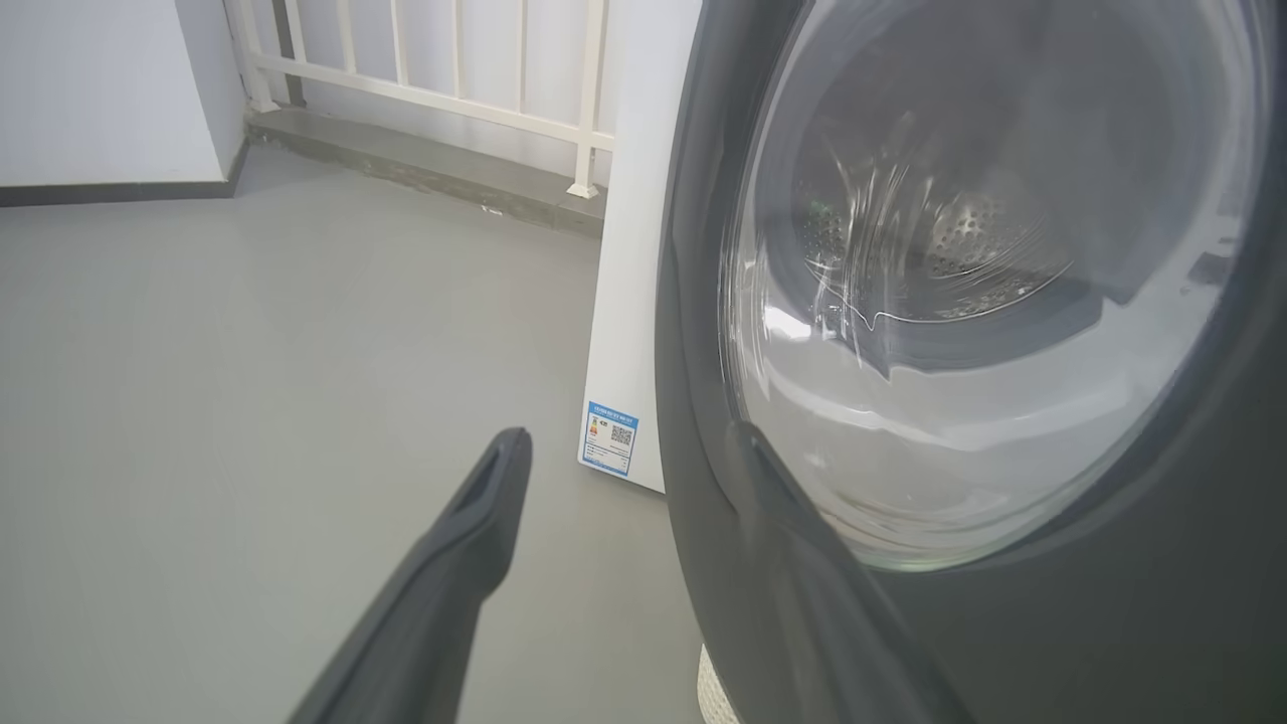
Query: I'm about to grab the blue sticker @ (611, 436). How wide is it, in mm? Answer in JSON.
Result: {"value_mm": 63}
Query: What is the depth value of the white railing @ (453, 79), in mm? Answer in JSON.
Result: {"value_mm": 1247}
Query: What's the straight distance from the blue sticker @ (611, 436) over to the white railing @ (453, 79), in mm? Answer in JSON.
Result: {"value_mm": 1108}
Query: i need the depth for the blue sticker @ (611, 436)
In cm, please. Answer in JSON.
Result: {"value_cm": 61.1}
